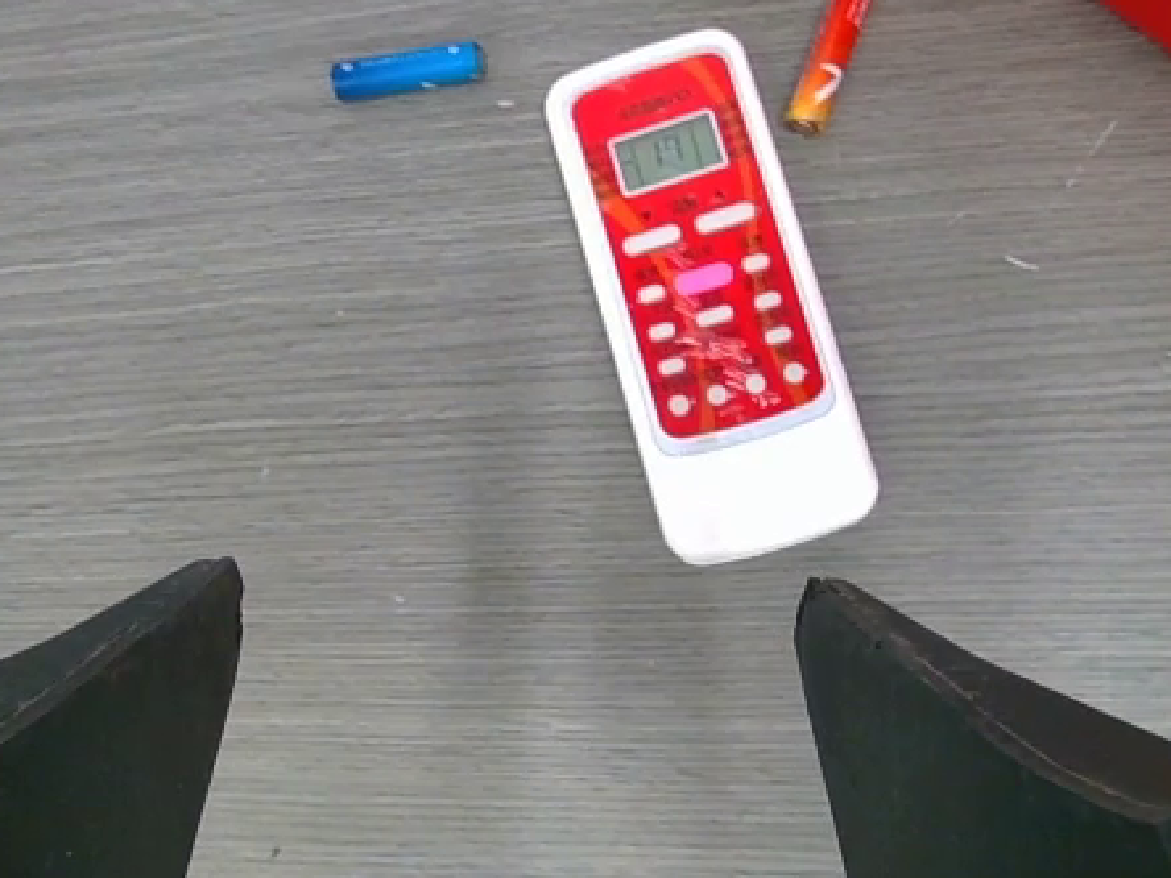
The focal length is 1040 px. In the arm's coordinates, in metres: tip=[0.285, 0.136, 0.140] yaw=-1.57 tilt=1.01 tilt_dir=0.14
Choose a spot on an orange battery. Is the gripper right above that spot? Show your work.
Orange battery: at (808, 114)
Where the gripper would land: (622, 593)
Offset right in the image: about 0.049 m
Offset up in the image: about 0.121 m
Image right, in the arm's axes = (cos(yaw), sin(yaw)) = (cos(-1.57), sin(-1.57)) = (0.001, -1.000)
Image up, in the arm's axes = (-sin(yaw), cos(yaw)) = (1.000, 0.001)
Move = offset right * image right + offset up * image up = 0.049 * (0.001, -1.000) + 0.121 * (1.000, 0.001) = (0.121, -0.049) m
Goal = tip + move = (0.285, 0.136) + (0.121, -0.049) = (0.406, 0.087) m
Length of the move = sqrt(0.121^2 + (-0.049)^2) = 0.131 m
Lined up (within 0.02 m)? 0.131 >= 0.02, so no
